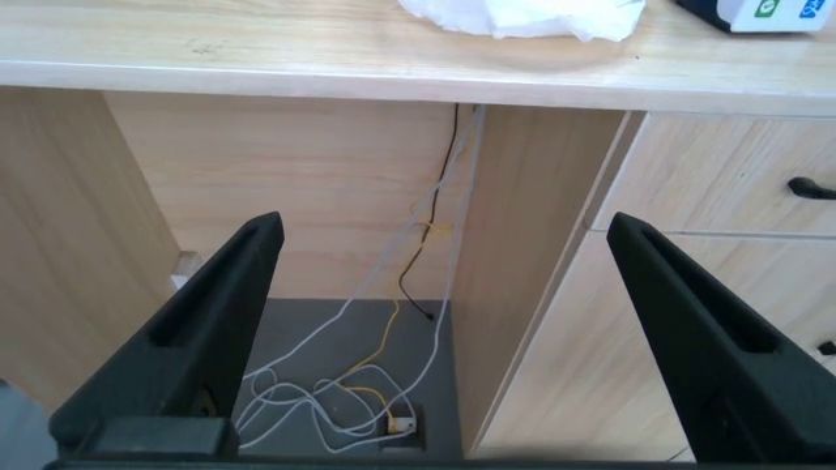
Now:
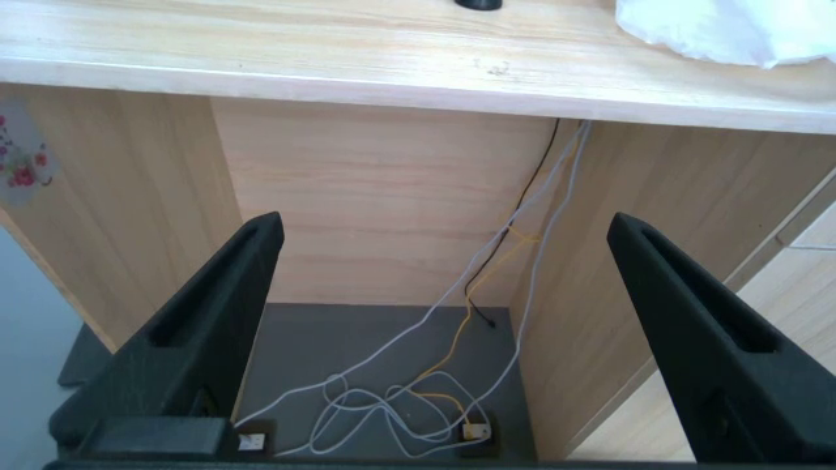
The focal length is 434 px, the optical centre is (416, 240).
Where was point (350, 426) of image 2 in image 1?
[274, 420]
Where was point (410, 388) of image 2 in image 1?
[339, 382]
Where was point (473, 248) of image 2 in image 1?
[400, 240]
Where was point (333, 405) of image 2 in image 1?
[259, 399]
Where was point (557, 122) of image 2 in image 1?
[456, 107]
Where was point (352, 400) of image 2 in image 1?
[278, 394]
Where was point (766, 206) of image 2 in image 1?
[578, 187]
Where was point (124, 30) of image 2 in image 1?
out of view
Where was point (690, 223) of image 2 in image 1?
[539, 208]
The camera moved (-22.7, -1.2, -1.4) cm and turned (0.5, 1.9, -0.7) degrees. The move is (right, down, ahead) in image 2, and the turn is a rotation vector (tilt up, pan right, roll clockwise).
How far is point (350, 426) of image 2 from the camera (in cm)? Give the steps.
Same point in image 1: (274, 420)
Lens distortion: small
With the camera's turn undone = (274, 420) rotated by (-0.5, -1.9, 0.7) degrees = (255, 425)
Disparity in x = 255 - 350 = -95 px
Pixels from centre = 255 - 416 = -161 px
Depth = (focal length * move right - pixels from centre * move ahead) / disparity = (434 * (-22.7) - (-161) * (-1.4)) / (-95) = (-9851.8 - 225.4) / (-95) = -10077.2 / (-95) = 106.1 cm
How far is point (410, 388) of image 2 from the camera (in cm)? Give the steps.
Same point in image 1: (339, 382)
Lens distortion: small
With the camera's turn undone = (339, 382) rotated by (-0.5, -1.9, 0.7) degrees = (322, 386)
Disparity in x = 322 - 410 = -88 px
Pixels from centre = 322 - 416 = -94 px
Depth = (focal length * move right - pixels from centre * move ahead) / disparity = (434 * (-22.7) - (-94) * (-1.4)) / (-88) = (-9851.8 - 131.6) / (-88) = -9983.4 / (-88) = 113.4 cm
